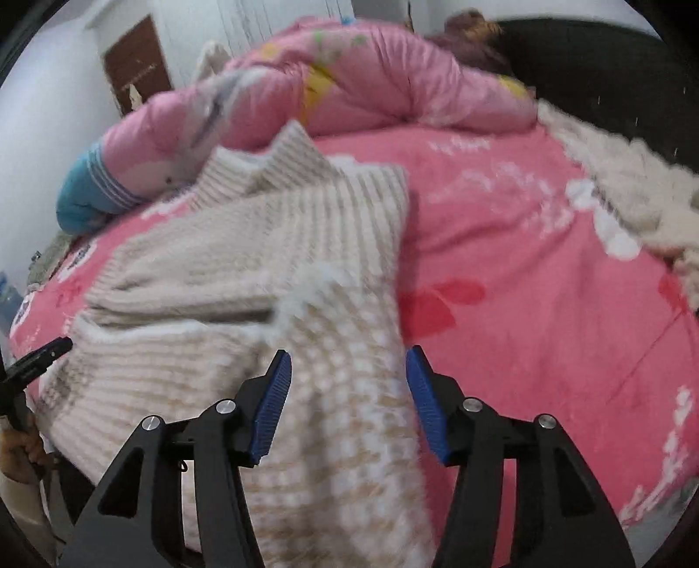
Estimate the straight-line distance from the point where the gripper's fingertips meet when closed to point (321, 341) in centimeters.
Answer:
3.4

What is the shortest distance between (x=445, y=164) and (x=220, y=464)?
0.426 m

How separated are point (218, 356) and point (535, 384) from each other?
22.5cm

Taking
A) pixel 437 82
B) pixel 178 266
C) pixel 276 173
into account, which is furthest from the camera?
pixel 437 82

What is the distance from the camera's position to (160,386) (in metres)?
0.161

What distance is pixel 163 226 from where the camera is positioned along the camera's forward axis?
31.5cm

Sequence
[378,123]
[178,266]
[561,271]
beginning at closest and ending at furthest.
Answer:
[561,271]
[178,266]
[378,123]

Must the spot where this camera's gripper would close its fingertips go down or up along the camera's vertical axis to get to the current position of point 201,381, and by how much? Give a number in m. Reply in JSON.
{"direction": "down", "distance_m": 0.030}

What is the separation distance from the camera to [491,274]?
21.2cm

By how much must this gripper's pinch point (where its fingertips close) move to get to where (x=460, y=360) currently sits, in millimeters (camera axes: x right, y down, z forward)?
(77, 13, 39)

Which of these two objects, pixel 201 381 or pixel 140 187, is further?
pixel 140 187

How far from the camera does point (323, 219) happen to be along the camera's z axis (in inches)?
9.82

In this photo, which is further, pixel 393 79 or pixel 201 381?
pixel 393 79

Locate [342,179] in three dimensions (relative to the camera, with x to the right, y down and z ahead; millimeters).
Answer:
(-4, -125, 290)

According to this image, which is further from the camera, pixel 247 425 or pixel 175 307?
pixel 175 307

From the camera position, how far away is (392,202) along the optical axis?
0.245 m

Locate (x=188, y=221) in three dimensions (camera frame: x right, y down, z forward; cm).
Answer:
(-20.6, -8.8, 30.0)

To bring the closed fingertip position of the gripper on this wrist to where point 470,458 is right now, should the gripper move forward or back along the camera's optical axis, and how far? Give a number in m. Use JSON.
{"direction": "back", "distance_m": 0.076}

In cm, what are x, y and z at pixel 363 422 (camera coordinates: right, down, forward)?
(0.9, 6.6, 12.2)

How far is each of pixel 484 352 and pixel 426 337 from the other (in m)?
0.044

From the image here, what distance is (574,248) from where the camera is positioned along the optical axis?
210 millimetres

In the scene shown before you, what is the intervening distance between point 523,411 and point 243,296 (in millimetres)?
215

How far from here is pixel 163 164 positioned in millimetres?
550

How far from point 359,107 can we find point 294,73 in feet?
0.564

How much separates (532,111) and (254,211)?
69.7 centimetres

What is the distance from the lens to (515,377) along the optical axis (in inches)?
5.84

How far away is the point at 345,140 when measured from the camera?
20.10 inches
